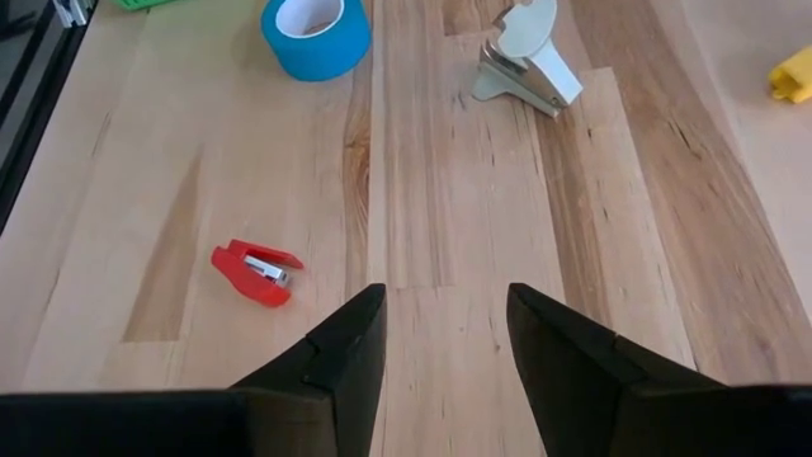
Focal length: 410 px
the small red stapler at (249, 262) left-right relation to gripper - Left.
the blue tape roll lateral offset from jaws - Left 7 cm.
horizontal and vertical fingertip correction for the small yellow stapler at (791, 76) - Right 16 cm; up 6 cm.
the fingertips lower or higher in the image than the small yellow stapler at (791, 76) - Lower.
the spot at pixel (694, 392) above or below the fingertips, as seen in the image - Below.
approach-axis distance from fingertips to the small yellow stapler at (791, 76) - 10 cm.
